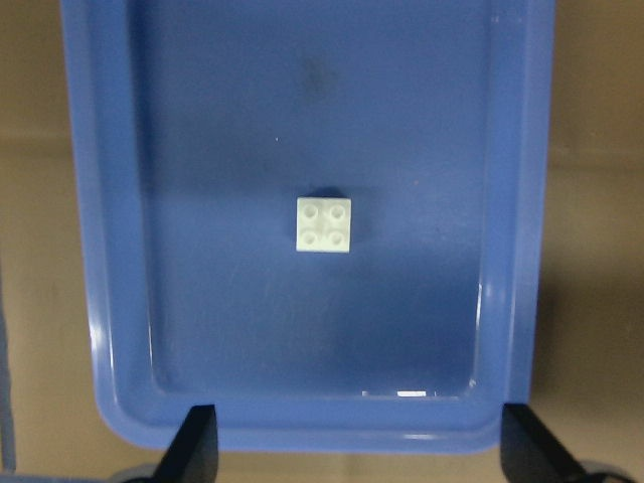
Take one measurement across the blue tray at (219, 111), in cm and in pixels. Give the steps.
Actual size ≈ 26.4 cm
Edge pixels: (82, 226), (540, 226)
Apparent size = 540 − 82 = 458 px
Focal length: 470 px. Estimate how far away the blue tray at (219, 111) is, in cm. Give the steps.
Depth = focal length × actual size ÷ apparent size = 470 × 26.4 ÷ 458 = 27.1 cm
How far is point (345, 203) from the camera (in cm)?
27.6
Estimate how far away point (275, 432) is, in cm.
28.8
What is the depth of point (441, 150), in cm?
29.0
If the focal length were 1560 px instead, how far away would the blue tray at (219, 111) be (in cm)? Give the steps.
Depth = focal length × actual size ÷ apparent size = 1560 × 26.4 ÷ 458 = 89.9 cm
